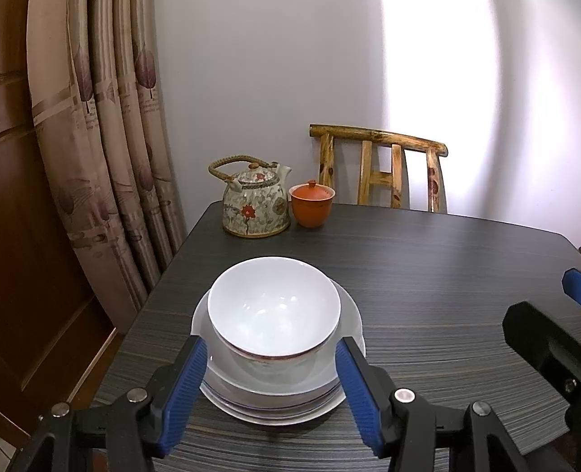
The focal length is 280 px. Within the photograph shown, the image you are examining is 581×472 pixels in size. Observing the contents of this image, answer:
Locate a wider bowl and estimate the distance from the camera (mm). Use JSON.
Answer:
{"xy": [229, 371], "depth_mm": 205}

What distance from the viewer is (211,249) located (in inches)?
18.57

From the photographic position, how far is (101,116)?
0.557 m

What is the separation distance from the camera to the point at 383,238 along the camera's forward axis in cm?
51.6

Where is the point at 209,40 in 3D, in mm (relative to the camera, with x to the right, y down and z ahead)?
(-225, -600, 658)

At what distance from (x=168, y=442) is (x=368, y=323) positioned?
1.024ft

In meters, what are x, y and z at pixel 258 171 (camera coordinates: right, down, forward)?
(-0.058, -0.119, 0.501)

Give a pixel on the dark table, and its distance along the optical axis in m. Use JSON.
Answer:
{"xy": [432, 297], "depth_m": 0.373}

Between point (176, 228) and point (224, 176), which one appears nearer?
point (224, 176)

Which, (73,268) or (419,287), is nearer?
(419,287)

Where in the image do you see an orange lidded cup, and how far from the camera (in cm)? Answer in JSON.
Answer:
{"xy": [311, 205], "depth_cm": 50.3}

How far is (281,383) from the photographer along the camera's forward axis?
0.653 feet

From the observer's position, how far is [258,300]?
0.245 metres

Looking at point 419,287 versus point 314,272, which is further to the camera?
point 419,287

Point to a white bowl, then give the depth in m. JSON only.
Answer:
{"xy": [275, 302], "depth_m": 0.247}

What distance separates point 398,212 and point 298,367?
51.5 cm

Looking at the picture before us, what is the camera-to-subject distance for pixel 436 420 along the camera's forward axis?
0.059 metres

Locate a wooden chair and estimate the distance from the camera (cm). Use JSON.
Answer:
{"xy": [396, 175], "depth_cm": 73.1}

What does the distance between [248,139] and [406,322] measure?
0.687 metres

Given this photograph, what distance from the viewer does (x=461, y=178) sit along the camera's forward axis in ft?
2.466

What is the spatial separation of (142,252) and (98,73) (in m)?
0.562

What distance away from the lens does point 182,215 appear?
97.7 centimetres

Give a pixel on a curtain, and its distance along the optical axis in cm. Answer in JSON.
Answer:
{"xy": [108, 135], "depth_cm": 59.1}
